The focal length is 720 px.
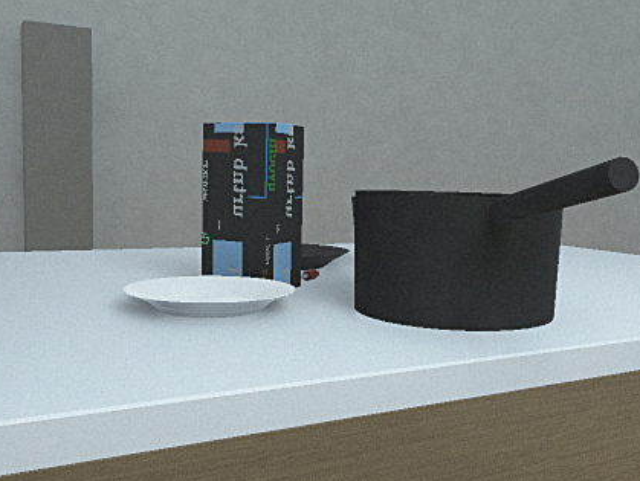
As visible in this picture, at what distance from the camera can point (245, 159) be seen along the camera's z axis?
30.69 inches

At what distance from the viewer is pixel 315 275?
2.911 feet

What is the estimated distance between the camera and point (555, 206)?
50.6 centimetres

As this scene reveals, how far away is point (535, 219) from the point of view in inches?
24.14

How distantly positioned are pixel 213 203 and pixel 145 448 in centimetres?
42.7

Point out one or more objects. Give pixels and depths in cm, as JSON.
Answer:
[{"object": "plate", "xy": [208, 293], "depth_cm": 73.6}, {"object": "pot", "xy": [471, 251], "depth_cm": 60.2}, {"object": "box", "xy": [252, 200], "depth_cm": 77.9}]

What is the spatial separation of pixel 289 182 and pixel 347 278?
0.571ft

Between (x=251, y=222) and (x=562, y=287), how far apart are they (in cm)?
39.2

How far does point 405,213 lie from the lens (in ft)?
2.026

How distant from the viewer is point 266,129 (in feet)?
2.510

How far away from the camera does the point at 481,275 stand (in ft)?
1.982

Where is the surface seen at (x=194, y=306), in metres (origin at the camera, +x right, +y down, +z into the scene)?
(-0.107, 0.056, 0.620)

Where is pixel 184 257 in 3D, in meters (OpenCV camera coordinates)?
(-0.204, 0.025, 1.092)

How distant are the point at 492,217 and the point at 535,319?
0.349ft

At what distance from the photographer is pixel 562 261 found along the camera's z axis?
1.158 metres
